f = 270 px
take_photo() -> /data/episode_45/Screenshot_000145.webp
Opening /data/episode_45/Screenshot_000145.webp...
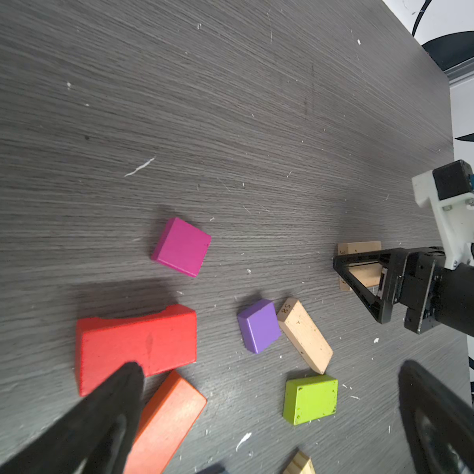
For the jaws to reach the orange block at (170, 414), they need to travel 0.060 metres to the left, 0.086 metres down and 0.038 metres forward.
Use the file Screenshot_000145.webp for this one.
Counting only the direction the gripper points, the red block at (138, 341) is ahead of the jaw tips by 0.043 metres.
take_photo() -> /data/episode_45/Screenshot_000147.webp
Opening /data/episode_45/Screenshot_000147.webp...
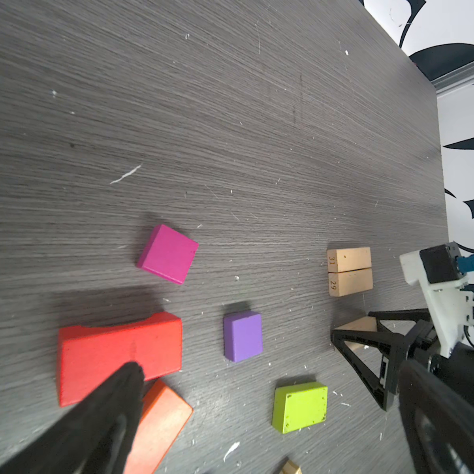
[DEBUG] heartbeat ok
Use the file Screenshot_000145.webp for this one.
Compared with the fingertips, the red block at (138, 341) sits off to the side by 0.070 metres to the left.
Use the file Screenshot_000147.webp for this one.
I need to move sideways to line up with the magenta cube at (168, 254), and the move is 0.065 metres to the left.
